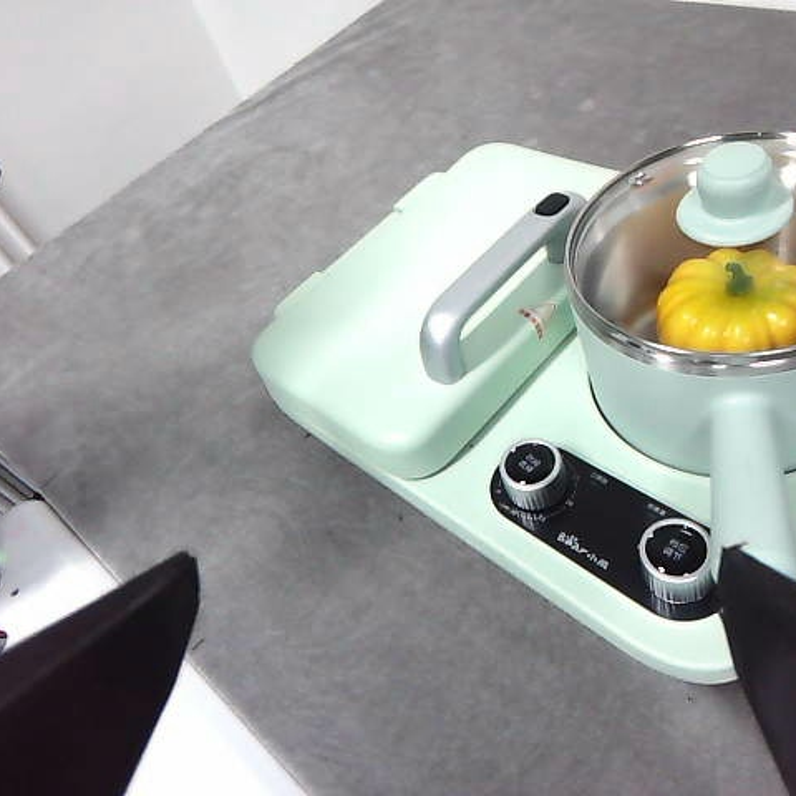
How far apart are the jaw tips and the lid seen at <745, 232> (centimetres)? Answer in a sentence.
From the fingertips, the distance to the lid seen at <745, 232> comes to 25.8 centimetres.
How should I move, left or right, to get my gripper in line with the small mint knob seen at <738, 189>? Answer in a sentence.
The small mint knob seen at <738, 189> lies to the gripper's right.
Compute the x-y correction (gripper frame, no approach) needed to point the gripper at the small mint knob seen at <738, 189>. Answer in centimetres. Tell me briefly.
Move 11.8 centimetres to the right and 3.8 centimetres up.
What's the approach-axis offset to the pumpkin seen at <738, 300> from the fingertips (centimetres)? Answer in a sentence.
To be level with the pumpkin seen at <738, 300>, the gripper must still advance 26.5 centimetres.
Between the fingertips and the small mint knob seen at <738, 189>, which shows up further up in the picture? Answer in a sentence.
In the picture, the small mint knob seen at <738, 189> appears further up.
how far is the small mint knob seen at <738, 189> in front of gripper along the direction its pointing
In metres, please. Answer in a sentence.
In the gripper's forward direction, the gap from the tips to the small mint knob seen at <738, 189> measures 0.223 metres.
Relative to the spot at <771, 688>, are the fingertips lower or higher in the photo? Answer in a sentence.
The fingertips are higher in the photo.
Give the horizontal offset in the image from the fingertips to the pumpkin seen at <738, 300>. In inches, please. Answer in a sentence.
The arm's lateral step to align the jaws with the pumpkin seen at <738, 300> is 5.5 inches to the right.
